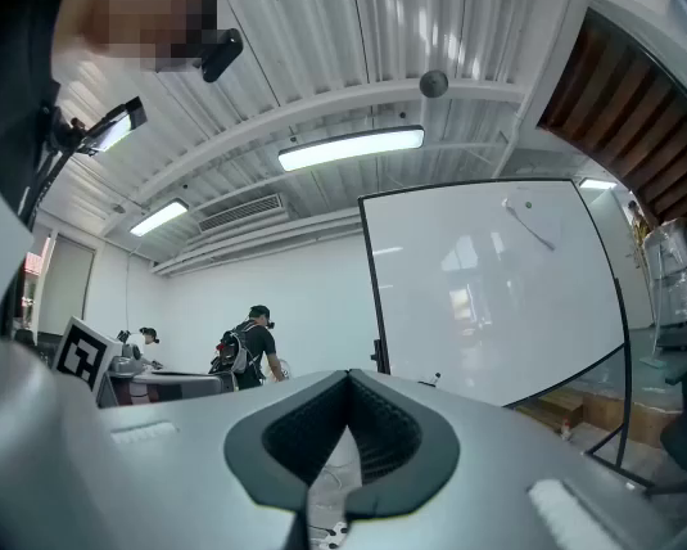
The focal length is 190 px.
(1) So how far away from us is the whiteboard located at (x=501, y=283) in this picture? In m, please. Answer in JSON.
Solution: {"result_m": 0.59}
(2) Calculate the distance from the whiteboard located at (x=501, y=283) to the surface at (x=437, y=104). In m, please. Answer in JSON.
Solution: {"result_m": 1.72}
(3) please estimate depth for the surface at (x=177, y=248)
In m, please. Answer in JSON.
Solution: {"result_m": 2.97}
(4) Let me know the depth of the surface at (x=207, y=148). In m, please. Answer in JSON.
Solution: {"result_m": 1.34}
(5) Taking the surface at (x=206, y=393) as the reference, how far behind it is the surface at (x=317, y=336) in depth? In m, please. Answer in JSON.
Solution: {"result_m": 2.29}
